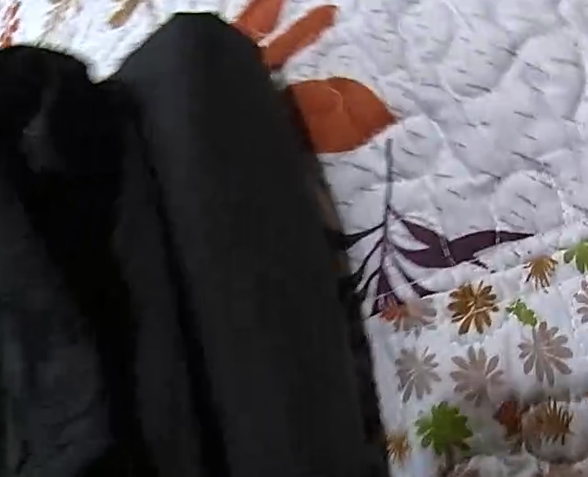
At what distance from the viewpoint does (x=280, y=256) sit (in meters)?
0.124

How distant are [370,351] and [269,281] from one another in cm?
3.6

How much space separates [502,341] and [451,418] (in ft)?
0.076

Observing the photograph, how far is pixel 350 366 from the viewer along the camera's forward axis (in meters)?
0.123

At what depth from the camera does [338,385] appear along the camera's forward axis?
0.384 ft

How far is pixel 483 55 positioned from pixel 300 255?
0.080 meters

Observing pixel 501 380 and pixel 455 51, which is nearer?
pixel 501 380

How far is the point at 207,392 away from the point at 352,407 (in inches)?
1.40

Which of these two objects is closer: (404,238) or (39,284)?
(39,284)

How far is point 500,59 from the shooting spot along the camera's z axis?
0.129m

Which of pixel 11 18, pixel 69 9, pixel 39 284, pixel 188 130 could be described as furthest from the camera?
pixel 11 18

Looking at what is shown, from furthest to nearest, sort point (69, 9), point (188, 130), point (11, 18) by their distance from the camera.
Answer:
point (11, 18) > point (69, 9) > point (188, 130)

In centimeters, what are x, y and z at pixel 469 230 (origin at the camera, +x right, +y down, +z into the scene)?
(4.6, -0.4, 12.6)

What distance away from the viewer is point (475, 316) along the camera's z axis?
0.120m

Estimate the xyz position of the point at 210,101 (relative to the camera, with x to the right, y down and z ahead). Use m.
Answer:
(-0.022, -0.039, 0.137)

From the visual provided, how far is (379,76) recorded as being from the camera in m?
0.150

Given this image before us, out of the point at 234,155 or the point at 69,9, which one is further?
the point at 69,9

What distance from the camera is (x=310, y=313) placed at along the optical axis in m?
0.121

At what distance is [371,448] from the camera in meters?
0.126

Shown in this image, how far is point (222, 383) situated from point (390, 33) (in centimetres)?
11.8

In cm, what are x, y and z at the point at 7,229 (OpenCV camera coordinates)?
(-6.6, -0.5, 10.5)

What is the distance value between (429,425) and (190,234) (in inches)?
3.04

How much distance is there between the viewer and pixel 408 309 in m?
0.130
